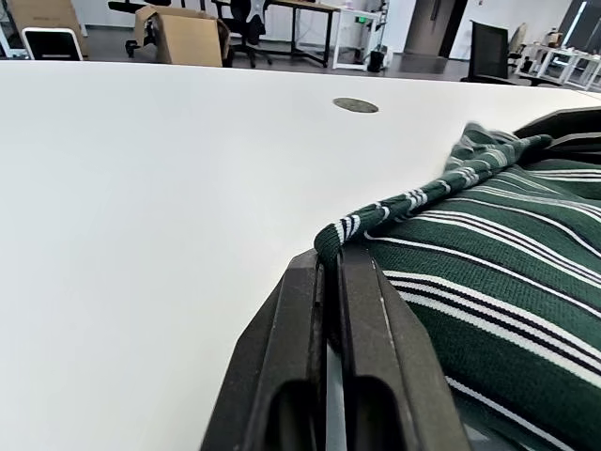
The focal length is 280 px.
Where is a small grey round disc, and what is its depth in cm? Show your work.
Pixel: (355, 105)
Endpoints: (333, 101), (378, 109)
Size in the image = √((378 − 333)² + (109 − 101)²) = 46 px
Real size ≈ 6.2 cm
Distance from the camera = focal length × real size ÷ size in the image = 280 × 6.2 ÷ 46 = 37.7 cm
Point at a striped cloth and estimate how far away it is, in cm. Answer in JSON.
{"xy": [489, 249], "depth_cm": 8.6}
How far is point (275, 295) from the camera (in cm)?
6.4
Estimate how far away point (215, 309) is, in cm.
13.0
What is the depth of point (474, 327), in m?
0.07
